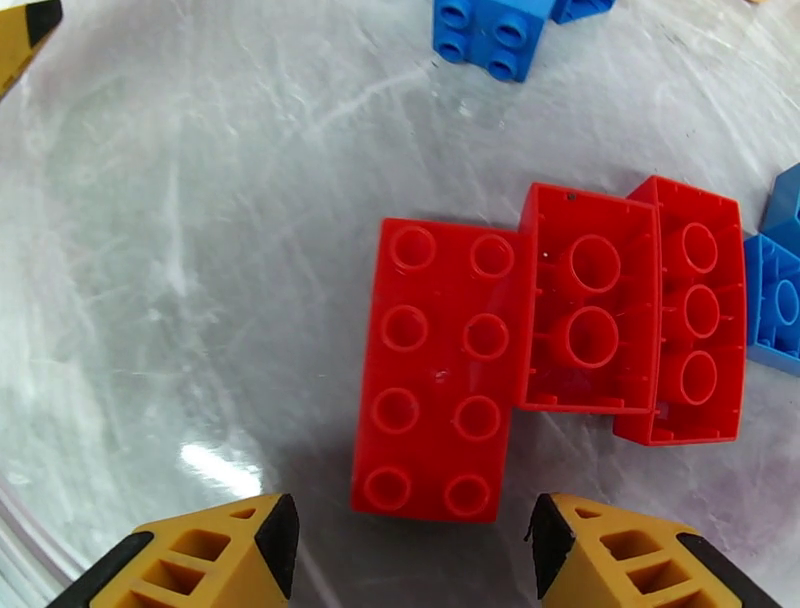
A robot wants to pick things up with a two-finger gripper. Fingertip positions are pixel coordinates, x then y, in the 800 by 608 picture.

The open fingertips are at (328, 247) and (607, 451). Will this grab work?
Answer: No

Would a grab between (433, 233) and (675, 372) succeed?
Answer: No

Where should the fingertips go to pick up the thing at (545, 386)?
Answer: [[542, 169], [575, 458]]

